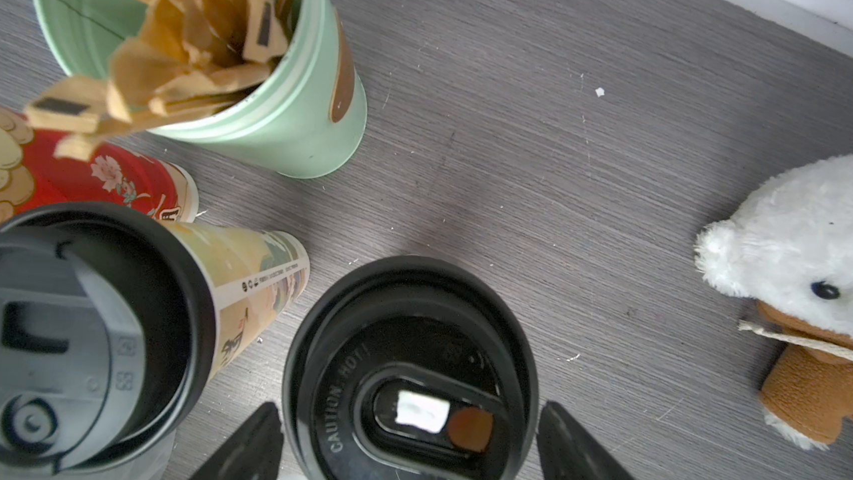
In a sideways sweep starting at the far left edge of the camera view, does the gripper line up with the mint-green cup at pixel 291,129 after or before its current spot? Before.
Would the NumPy slice img[:, img.shape[1] // 2:] include the mint-green cup at pixel 291,129? No.
